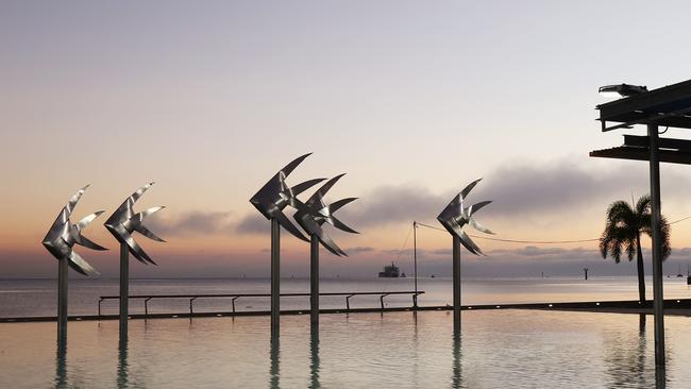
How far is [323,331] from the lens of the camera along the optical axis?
32750 mm

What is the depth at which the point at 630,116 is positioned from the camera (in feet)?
59.6

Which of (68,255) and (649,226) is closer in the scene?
(68,255)

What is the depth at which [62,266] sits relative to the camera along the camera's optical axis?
31.3 meters

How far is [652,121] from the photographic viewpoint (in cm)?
1820

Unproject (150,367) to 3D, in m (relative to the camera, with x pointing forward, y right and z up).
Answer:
(21.09, -4.57, -4.05)

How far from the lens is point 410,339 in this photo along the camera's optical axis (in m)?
28.8

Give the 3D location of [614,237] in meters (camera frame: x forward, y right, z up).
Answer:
(55.03, 16.46, -2.63)

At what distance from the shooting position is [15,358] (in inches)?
908

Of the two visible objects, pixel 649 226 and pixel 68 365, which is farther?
pixel 649 226

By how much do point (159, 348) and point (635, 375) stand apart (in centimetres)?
1345

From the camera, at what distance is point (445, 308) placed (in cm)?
4869

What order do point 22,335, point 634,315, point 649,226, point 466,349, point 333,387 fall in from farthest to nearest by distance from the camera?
1. point 649,226
2. point 634,315
3. point 22,335
4. point 466,349
5. point 333,387

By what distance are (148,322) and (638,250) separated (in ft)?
100

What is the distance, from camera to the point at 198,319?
41.1 m

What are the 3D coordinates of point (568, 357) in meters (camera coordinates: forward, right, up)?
(22.97, 5.68, -4.16)

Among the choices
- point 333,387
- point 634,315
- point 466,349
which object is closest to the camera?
point 333,387

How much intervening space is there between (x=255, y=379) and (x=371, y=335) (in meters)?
12.2

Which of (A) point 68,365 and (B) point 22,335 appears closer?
(A) point 68,365

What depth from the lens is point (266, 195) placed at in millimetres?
30297

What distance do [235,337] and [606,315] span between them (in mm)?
20768

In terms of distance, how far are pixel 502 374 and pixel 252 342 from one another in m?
10.3

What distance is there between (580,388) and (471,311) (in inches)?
1223
